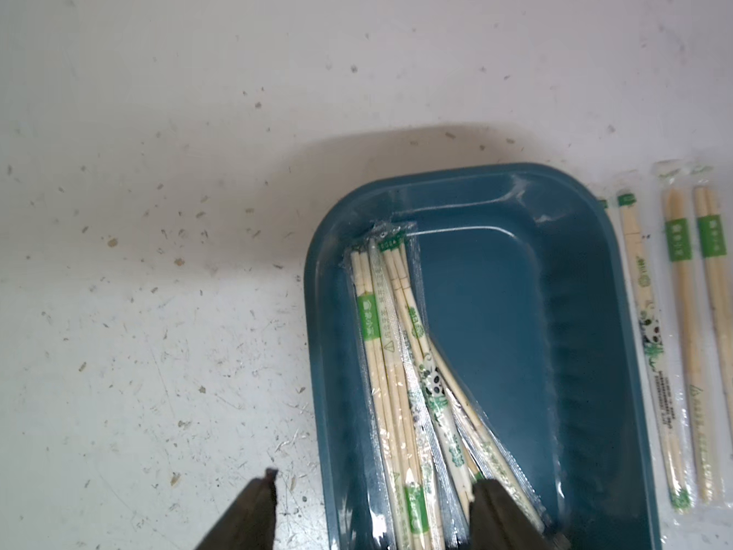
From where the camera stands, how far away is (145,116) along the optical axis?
0.256 metres

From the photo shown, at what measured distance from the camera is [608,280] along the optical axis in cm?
19.4

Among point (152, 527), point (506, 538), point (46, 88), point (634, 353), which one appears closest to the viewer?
point (506, 538)

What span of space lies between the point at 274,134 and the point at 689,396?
33.0 cm

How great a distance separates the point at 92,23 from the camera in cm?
26.1

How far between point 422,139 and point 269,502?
22.9cm

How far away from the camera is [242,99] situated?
258mm

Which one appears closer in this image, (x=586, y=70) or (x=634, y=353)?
(x=634, y=353)

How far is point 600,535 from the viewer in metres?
0.208

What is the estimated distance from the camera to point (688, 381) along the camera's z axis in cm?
24.4

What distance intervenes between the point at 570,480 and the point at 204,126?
12.94 inches

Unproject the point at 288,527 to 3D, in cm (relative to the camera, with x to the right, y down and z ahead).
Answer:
(-5.0, 15.4, 23.4)

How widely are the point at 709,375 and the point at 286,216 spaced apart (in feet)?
1.003

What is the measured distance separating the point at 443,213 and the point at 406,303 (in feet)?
0.195

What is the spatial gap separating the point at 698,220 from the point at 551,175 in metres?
0.152

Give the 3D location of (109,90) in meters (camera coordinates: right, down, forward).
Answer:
(-0.174, -0.117, 0.257)

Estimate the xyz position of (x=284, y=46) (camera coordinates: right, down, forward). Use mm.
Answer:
(-57, -148, 262)

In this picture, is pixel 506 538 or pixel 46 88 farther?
pixel 46 88

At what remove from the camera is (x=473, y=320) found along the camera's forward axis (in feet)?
0.803

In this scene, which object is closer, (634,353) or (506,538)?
(506,538)

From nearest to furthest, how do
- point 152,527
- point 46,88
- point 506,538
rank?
1. point 506,538
2. point 152,527
3. point 46,88

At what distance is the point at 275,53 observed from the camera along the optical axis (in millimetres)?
261

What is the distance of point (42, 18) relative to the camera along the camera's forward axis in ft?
0.854
